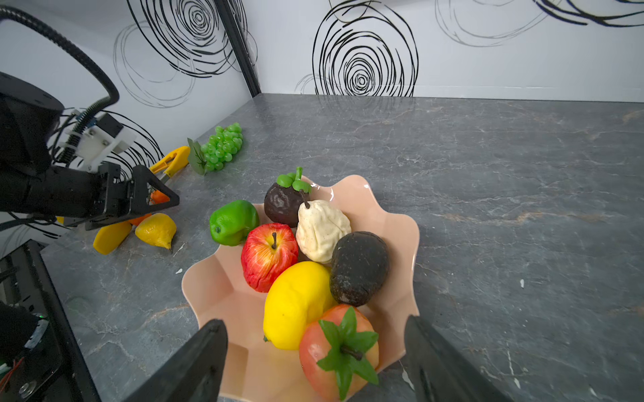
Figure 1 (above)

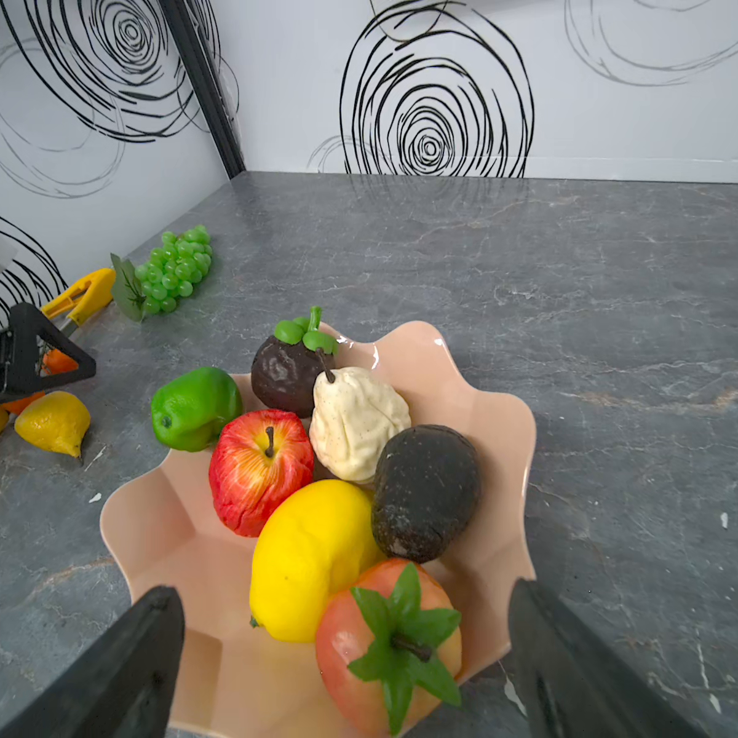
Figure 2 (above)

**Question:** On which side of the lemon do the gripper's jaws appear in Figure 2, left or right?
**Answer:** right

